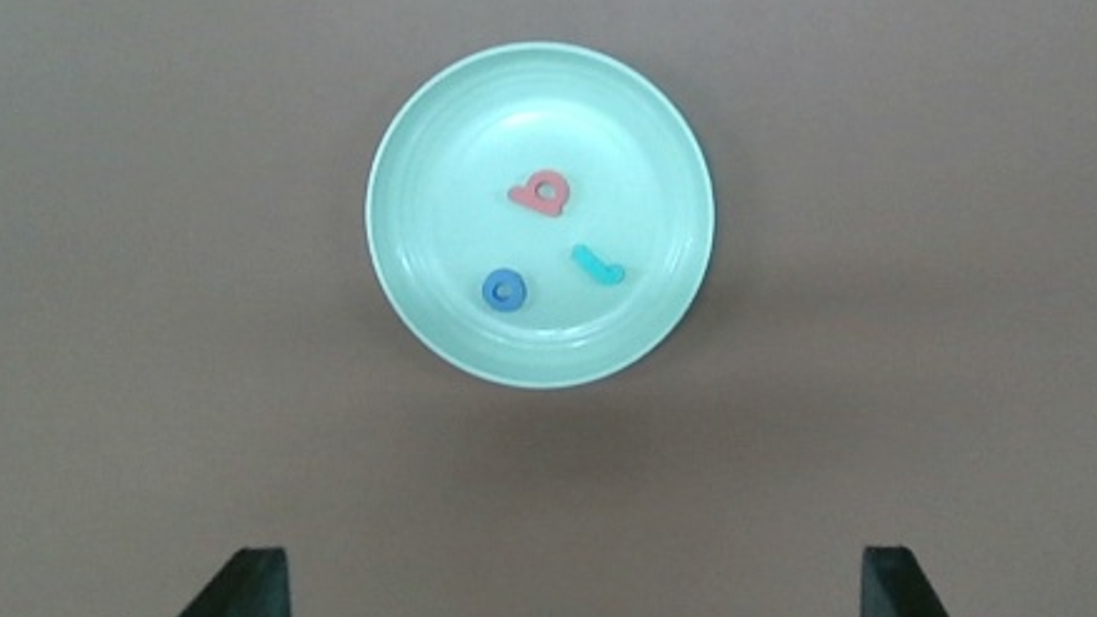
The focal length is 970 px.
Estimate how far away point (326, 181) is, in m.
0.573
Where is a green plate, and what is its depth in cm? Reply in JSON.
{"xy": [546, 286], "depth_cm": 57.3}
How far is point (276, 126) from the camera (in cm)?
56.9
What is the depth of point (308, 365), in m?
0.585
